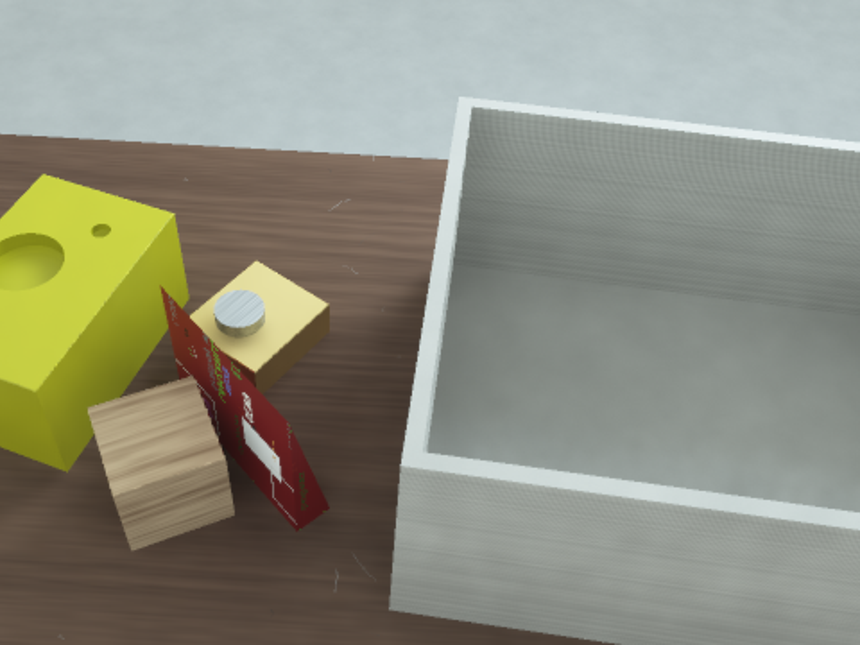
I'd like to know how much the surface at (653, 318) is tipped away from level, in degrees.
0
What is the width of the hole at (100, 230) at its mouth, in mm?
10
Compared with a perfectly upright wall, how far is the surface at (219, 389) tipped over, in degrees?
0
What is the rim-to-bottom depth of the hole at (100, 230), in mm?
4
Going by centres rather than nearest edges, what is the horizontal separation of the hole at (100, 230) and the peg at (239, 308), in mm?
73
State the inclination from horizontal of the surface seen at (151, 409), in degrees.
0
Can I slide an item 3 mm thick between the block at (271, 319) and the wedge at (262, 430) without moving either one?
yep
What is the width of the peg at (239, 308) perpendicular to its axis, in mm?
27
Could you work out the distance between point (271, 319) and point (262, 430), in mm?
105
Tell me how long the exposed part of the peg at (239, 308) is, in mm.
8
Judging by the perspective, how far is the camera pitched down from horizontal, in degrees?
49
